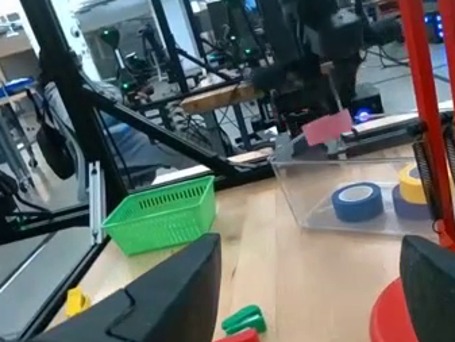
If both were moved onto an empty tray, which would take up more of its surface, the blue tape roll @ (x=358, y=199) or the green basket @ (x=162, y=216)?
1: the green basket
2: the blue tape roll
1
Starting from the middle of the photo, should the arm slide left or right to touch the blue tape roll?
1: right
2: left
1
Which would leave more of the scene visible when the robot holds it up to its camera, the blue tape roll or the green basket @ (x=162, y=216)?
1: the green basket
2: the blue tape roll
2
